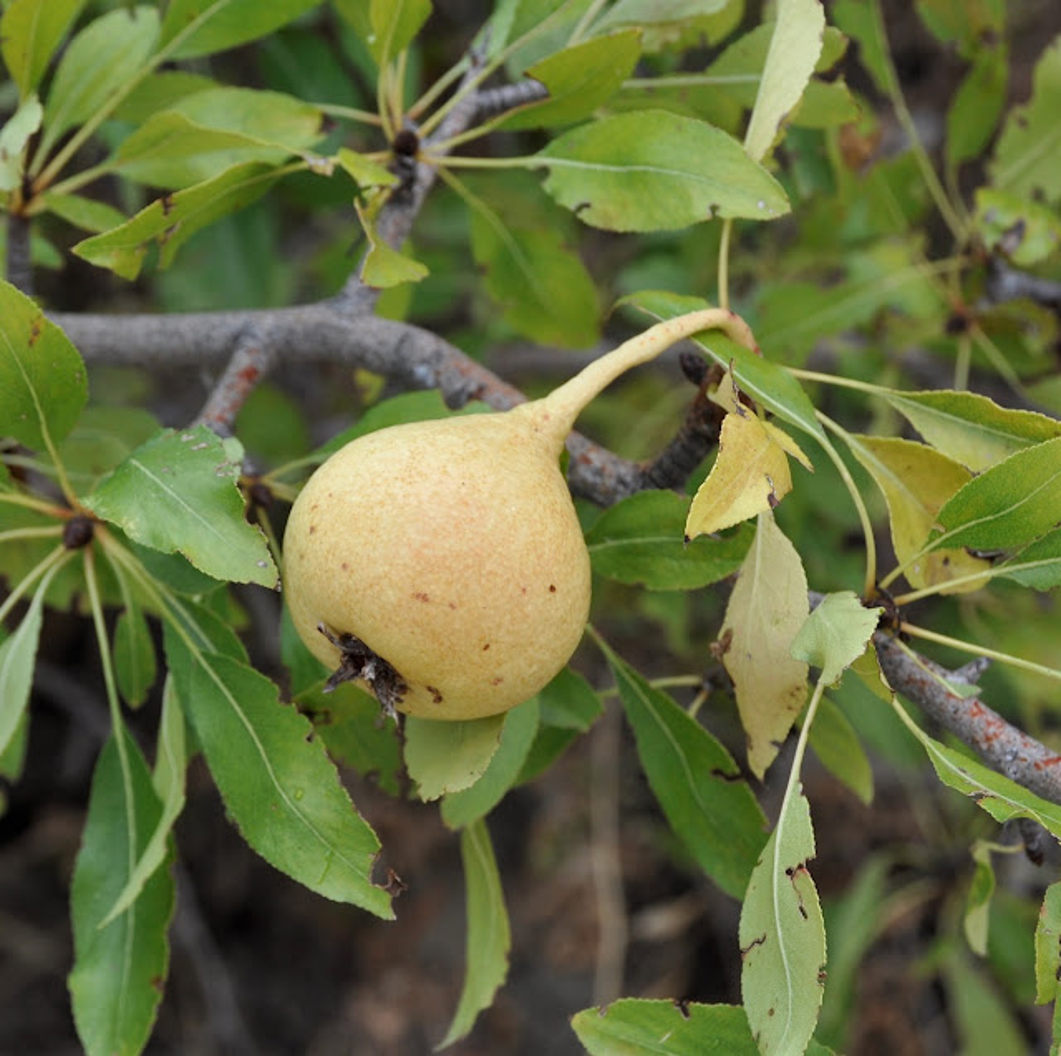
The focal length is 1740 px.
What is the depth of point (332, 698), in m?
0.221
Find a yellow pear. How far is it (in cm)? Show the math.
Location: (453, 551)
Opposite edges: (330, 683), (708, 309)
Size in the image = √((708 − 330)² + (683 − 309)²) = 532 px
Physical size ≈ 5.8 cm
Depth = focal length × physical size ÷ size in the image = 1740 × 5.8 ÷ 532 = 19.0 cm
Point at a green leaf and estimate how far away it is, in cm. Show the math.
Location: (276, 776)
Opposite edges: (169, 624), (378, 915)
Size in the image = √((378 − 169)² + (915 − 624)²) = 358 px
Physical size ≈ 4.3 cm
Depth = focal length × physical size ÷ size in the image = 1740 × 4.3 ÷ 358 = 20.9 cm
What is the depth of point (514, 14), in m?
0.244
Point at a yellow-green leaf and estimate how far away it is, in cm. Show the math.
Location: (766, 642)
Opposite edges: (760, 775), (770, 516)
Size in the image = √((770 − 760)² + (775 − 516)²) = 259 px
Physical size ≈ 3.0 cm
Depth = focal length × physical size ÷ size in the image = 1740 × 3.0 ÷ 259 = 20.2 cm
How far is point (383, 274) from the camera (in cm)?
20.9
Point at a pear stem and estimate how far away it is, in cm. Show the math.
Location: (625, 360)
Opposite edges: (514, 411), (733, 312)
Size in the image = √((733 − 514)² + (411 − 312)²) = 240 px
Physical size ≈ 2.9 cm
Depth = focal length × physical size ÷ size in the image = 1740 × 2.9 ÷ 240 = 21.0 cm
